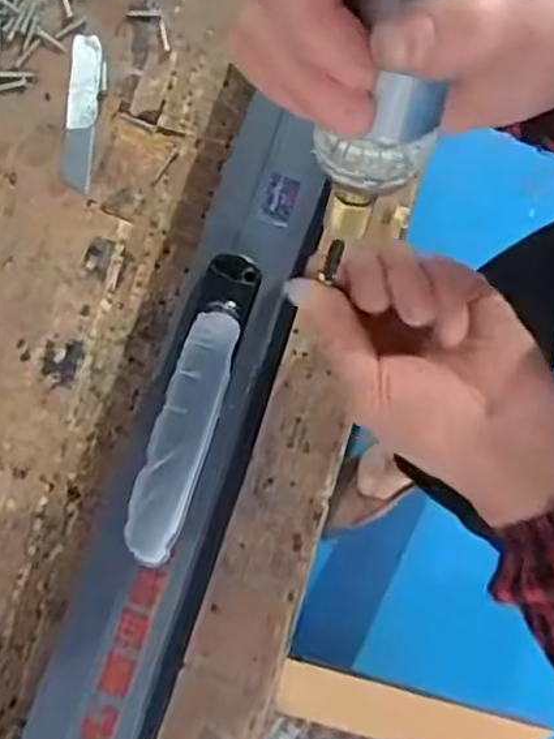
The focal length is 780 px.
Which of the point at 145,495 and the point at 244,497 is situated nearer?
the point at 145,495

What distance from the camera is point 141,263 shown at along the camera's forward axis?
48.3 centimetres

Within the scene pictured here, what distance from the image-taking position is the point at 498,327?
0.358 m

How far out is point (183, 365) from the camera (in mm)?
362

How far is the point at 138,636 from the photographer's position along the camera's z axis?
418 millimetres

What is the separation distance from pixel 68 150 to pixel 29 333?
0.388 ft

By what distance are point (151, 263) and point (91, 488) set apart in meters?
0.139

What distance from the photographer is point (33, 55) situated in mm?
467

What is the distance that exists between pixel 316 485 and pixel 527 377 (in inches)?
7.09

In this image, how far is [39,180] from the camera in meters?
0.473

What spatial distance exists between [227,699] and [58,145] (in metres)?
0.345

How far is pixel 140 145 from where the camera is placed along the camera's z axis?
48.2cm

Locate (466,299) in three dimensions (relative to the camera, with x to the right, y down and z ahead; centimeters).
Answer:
(8.3, -3.3, 35.9)

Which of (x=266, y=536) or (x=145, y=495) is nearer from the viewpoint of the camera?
(x=145, y=495)

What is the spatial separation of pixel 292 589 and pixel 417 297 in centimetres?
22.6

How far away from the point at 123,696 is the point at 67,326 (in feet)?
0.657

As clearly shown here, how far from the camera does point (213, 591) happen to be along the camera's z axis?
49.1 centimetres

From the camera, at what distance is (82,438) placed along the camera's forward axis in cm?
47.8

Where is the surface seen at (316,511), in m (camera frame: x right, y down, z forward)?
(0.021, 0.081, 0.497)

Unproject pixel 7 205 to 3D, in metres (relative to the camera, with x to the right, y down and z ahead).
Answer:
(-0.170, -0.102, 0.470)
